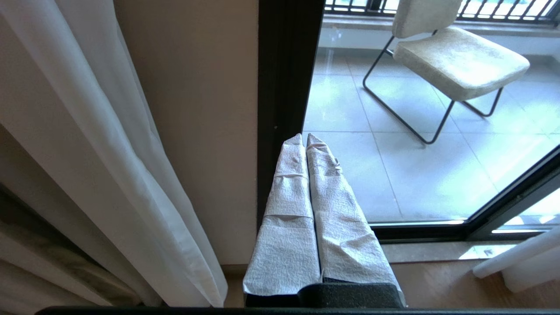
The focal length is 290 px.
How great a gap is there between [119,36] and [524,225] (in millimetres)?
1762

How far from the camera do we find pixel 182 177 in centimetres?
66.1

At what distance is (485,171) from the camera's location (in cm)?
123.3

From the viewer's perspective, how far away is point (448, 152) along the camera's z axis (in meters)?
1.304

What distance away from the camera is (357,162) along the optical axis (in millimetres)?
1253

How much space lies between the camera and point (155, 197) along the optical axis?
0.401 metres

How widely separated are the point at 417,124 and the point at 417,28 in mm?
730

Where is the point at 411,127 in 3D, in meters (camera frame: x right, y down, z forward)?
(0.619, -0.184, 1.357)

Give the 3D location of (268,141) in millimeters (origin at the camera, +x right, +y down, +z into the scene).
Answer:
(-31, -59, 689)

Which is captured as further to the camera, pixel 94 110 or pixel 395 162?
pixel 395 162

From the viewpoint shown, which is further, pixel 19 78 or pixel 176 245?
pixel 176 245

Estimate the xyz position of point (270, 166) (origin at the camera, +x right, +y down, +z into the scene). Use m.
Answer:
(-0.029, 0.001, 0.754)

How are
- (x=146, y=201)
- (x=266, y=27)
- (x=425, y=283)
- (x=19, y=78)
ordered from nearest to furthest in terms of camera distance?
(x=19, y=78), (x=146, y=201), (x=266, y=27), (x=425, y=283)

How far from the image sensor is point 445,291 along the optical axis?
1189 millimetres

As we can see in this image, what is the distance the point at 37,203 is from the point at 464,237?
4.995ft

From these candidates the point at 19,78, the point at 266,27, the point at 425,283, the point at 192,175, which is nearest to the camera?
the point at 19,78

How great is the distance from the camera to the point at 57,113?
258 mm

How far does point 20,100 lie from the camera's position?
0.243m

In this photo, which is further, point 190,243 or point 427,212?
point 427,212

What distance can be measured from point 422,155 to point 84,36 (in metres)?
1.348

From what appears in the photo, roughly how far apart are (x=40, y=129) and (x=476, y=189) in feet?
4.727

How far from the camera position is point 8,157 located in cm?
37.9

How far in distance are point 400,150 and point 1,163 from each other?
1315mm
